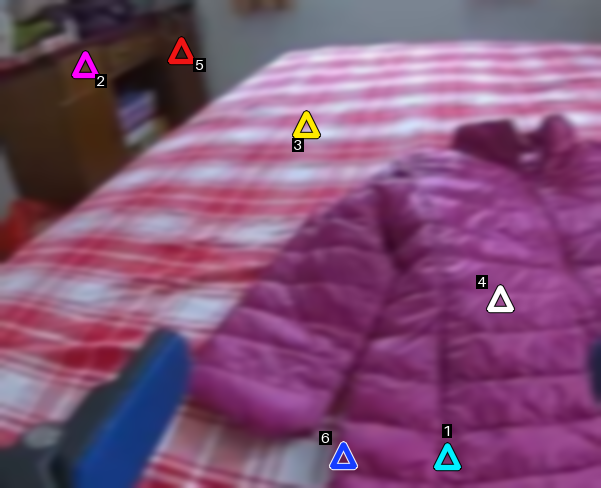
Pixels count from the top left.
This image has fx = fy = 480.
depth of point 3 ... 92.6 cm.
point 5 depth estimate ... 237.1 cm.
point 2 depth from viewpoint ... 174.9 cm.
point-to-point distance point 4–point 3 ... 61.8 cm.
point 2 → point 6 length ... 190.3 cm.
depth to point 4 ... 40.2 cm.
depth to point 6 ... 32.2 cm.
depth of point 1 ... 30.7 cm.
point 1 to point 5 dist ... 248.0 cm.
